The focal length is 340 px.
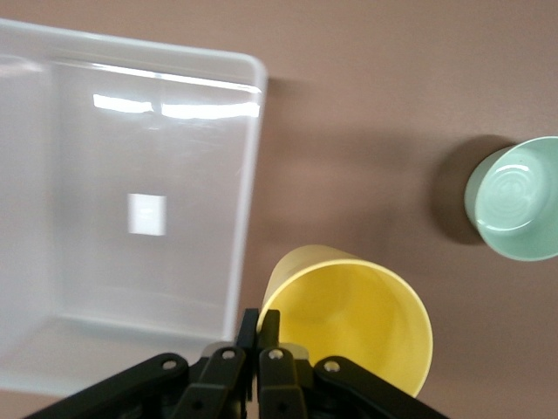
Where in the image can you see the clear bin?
[156,139]

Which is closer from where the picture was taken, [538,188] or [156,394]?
[156,394]

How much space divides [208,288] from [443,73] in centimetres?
34.0

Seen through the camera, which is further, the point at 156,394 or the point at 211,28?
the point at 211,28

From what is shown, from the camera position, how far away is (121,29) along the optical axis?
1.083ft

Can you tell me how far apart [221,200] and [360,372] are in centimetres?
28.5

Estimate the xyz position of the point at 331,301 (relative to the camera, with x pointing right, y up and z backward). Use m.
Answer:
(0.036, -0.063, -0.242)

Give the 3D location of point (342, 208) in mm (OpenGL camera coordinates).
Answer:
(66, 6, -369)

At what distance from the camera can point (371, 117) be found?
0.34 m

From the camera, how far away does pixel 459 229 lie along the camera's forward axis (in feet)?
1.22

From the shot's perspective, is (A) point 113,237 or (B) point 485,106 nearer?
(B) point 485,106

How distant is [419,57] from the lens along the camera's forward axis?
1.084 ft

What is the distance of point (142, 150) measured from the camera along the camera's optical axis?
0.36 m

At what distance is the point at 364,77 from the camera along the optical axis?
1.103ft

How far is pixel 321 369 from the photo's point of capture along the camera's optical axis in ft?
0.36

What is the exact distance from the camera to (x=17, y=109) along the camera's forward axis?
12.53 inches

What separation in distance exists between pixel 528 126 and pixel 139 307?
0.47 m

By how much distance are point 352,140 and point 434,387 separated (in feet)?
1.07
